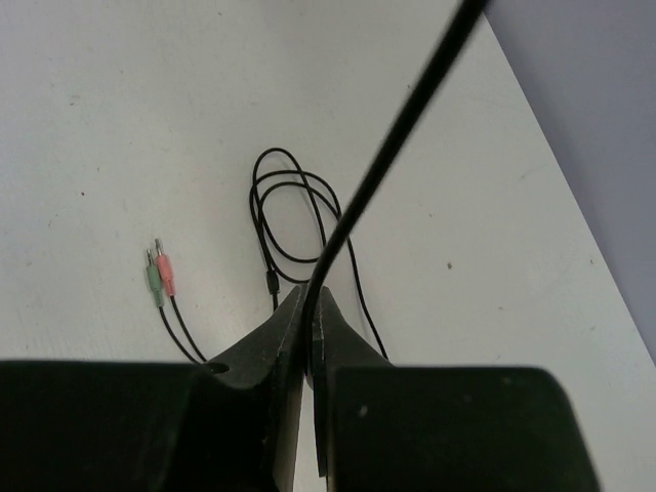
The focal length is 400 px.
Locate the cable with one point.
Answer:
(390,144)

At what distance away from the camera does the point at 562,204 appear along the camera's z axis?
0.490 metres

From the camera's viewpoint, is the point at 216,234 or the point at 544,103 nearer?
the point at 216,234

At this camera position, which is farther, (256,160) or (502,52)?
(502,52)

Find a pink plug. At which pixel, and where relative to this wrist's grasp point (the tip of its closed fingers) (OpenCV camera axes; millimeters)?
(166,272), offset (-123, -1, 170)

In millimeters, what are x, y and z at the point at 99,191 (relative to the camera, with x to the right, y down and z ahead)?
(-185, -49, 323)

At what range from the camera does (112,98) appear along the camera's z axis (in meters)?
0.343

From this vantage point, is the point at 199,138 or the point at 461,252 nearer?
the point at 199,138

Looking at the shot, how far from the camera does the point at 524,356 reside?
16.52 inches

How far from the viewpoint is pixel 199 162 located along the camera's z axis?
35.5 centimetres

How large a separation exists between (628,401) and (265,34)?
1.860 ft

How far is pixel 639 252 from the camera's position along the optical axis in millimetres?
461

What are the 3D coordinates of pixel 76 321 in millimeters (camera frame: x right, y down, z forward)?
(-188, 52, 296)

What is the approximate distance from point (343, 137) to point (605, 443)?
1.409 feet

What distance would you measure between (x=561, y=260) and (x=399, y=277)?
21.8 cm

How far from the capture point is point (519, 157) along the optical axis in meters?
0.485

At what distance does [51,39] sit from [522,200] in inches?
19.54

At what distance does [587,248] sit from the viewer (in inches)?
19.19

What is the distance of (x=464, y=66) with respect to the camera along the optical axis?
0.491m
